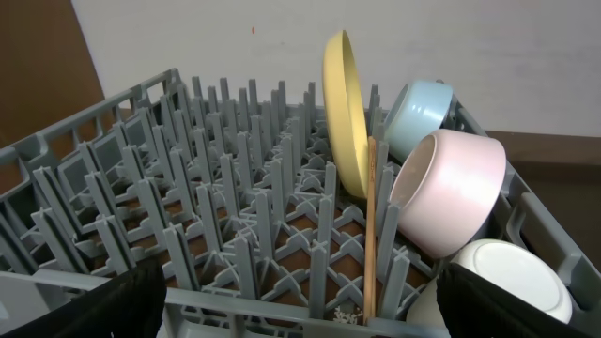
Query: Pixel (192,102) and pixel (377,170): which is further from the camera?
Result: pixel (192,102)
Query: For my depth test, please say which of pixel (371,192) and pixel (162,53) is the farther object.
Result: pixel (162,53)
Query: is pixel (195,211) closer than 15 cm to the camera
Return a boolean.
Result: false
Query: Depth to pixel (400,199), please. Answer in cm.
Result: 27.4 cm
